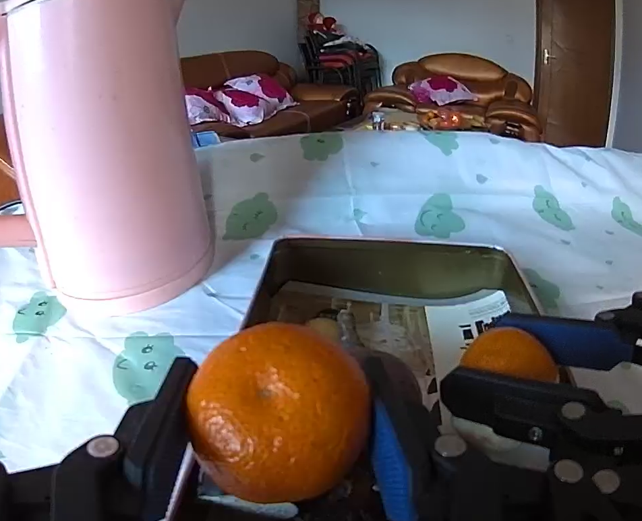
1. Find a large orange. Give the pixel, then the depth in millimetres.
(279, 412), 86 mm
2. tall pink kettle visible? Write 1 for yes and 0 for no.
1
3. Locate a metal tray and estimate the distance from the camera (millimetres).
(390, 244), 253 mm
